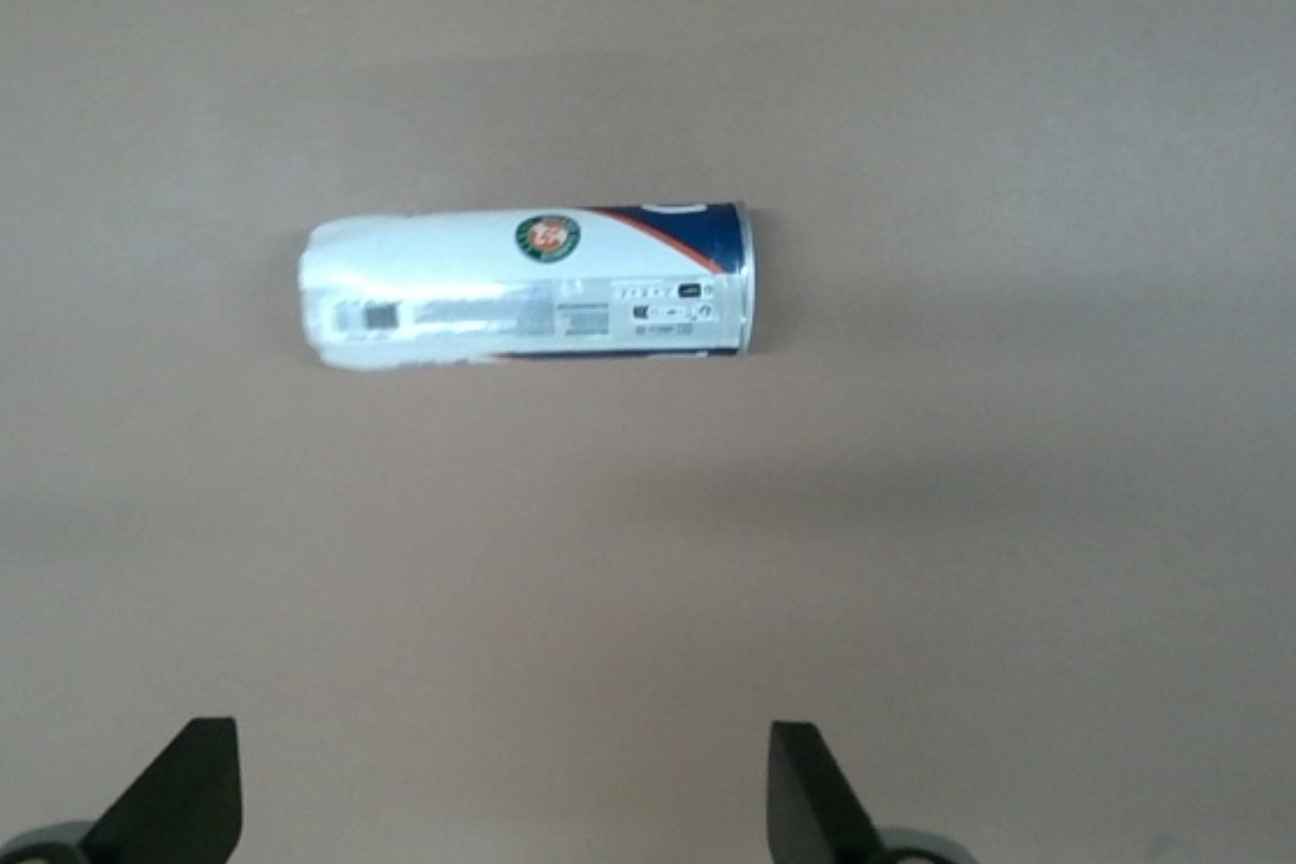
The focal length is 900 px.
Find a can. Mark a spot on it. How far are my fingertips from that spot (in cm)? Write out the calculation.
Where the fingertips would meet: at (503, 773), depth ≈ 16.4 cm
Can: at (565, 282), depth ≈ 40.8 cm
Ahead = object depth - fingertip depth = 40.8 - 16.4 = 24.4 cm
Right of the fingertips ≈ 1.3 cm
Down from the fingertips ≈ -13.0 cm
Straight-line distance = √(ahead² + right² + down²) = √(24.4² + 1.3² + (-13.0)²) = 27.7 cm
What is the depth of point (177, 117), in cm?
46.9
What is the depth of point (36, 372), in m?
0.497
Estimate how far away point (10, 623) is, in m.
0.528
